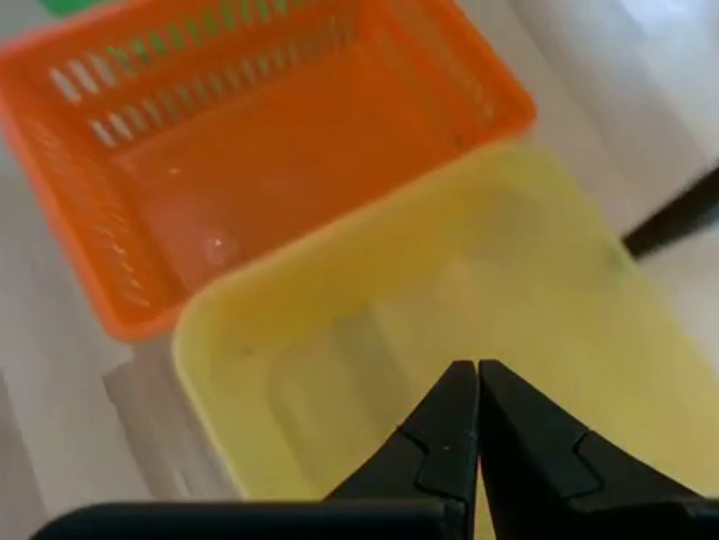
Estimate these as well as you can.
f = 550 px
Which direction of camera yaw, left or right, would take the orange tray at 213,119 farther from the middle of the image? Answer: Right.
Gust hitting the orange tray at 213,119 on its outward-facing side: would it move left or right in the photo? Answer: Right.
